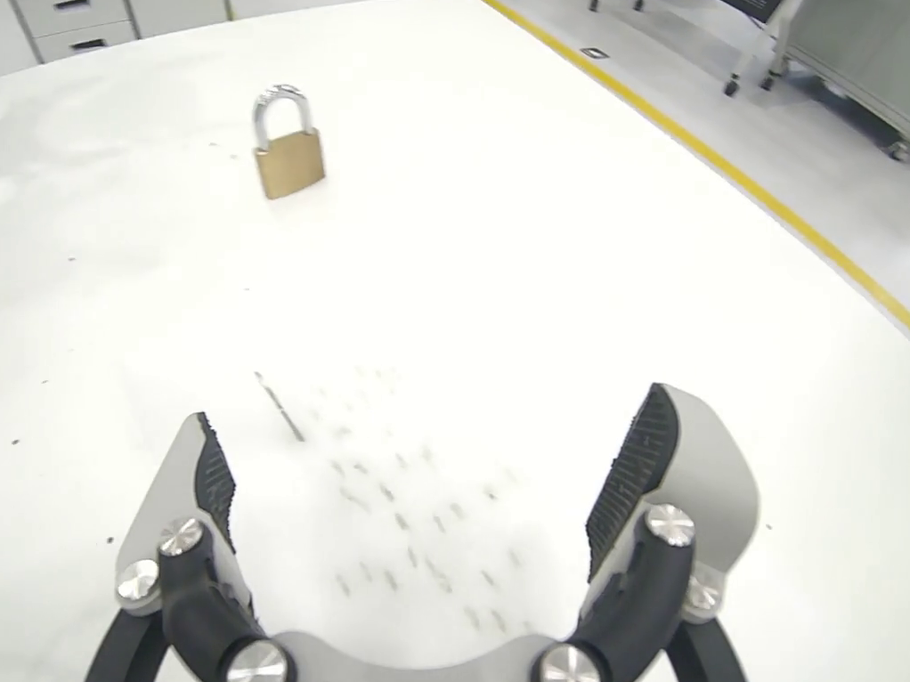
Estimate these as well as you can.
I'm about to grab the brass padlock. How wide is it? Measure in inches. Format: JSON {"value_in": 1.6}
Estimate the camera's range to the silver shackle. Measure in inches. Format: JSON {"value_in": 9.7}
